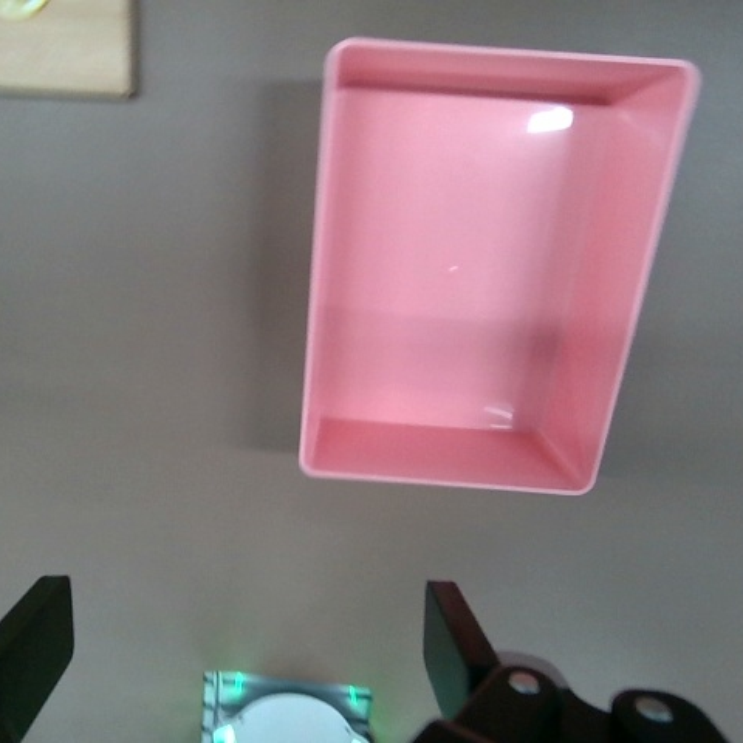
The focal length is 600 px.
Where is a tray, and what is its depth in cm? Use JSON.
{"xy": [494, 181], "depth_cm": 50.6}
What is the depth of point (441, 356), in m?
0.557
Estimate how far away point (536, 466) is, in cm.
51.8
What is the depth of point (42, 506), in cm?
62.9
